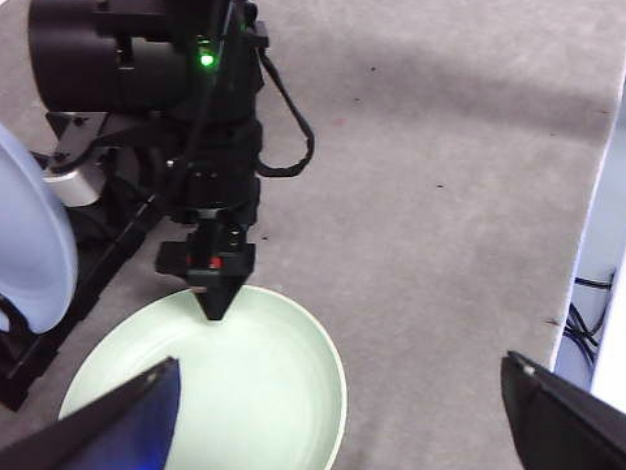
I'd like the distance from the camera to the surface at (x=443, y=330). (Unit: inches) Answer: 17.5 inches
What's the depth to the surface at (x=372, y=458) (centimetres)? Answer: 39.4 centimetres
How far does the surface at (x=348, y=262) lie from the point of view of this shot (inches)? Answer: 19.5 inches
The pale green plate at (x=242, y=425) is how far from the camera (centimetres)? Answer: 41.9 centimetres
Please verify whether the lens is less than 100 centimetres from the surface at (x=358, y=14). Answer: yes
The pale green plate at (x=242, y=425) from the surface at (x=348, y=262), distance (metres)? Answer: 0.157 metres
